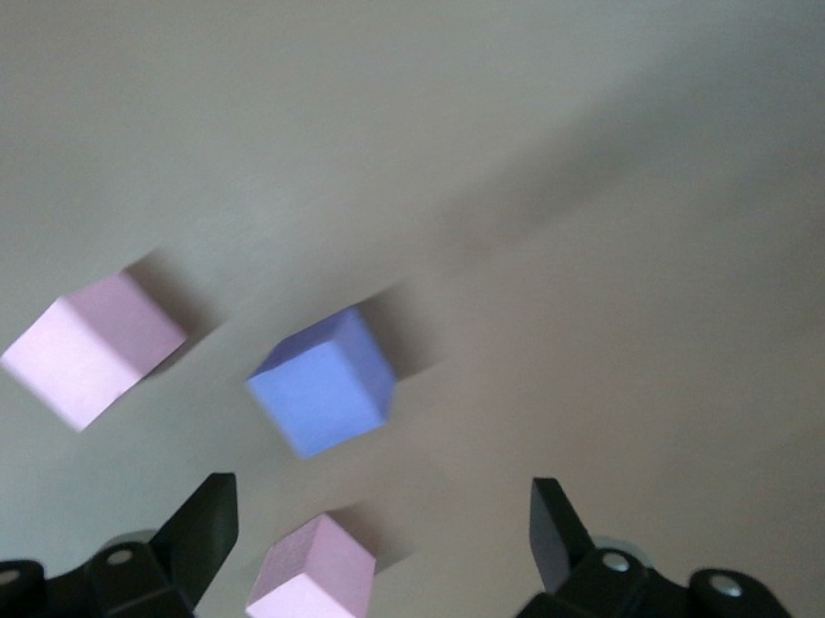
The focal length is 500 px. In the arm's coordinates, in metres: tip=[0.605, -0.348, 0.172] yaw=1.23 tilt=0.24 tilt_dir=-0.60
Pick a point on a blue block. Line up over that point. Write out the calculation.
Blue block: at (325, 383)
Going straight down, the gripper lands at: (417, 322)
Offset right in the picture ≈ -0.050 m
Offset up in the picture ≈ -0.017 m
Picture right, in the arm's axes = (cos(yaw), sin(yaw)) = (cos(1.23), sin(1.23)) = (0.334, 0.942)
Picture up, in the arm's axes = (-sin(yaw), cos(yaw)) = (-0.942, 0.334)
Move = offset right × picture right + offset up × picture up = -0.050 × (0.334, 0.942) + (-0.017) × (-0.942, 0.334) = (-0.001, -0.053) m
Goal = tip + move = (0.605, -0.348) + (-0.001, -0.053) = (0.604, -0.401) m
Length of the move = √((-0.001)² + (-0.053)²) = 0.053 m
Already lined up (within 0.02 m)? 0.053 ≥ 0.02, so no
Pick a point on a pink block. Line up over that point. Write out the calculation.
Pink block: at (101, 335)
Going straight down, the gripper lands at: (417, 322)
Offset right in the picture ≈ -0.182 m
Offset up in the picture ≈ 0.011 m (measured in the arm's xy plane; from this camera angle, the point appears below the landing spot)
Picture right, in the arm's axes = (cos(yaw), sin(yaw)) = (cos(1.23), sin(1.23)) = (0.334, 0.942)
Picture up, in the arm's axes = (-sin(yaw), cos(yaw)) = (-0.942, 0.334)
Move = offset right × picture right + offset up × picture up = -0.182 × (0.334, 0.942) + 0.011 × (-0.942, 0.334) = (-0.071, -0.168) m
Goal = tip + move = (0.605, -0.348) + (-0.071, -0.168) = (0.534, -0.516) m
Length of the move = √((-0.071)² + (-0.168)²) = 0.182 m
Already lined up (within 0.02 m)? 0.182 ≥ 0.02, so no
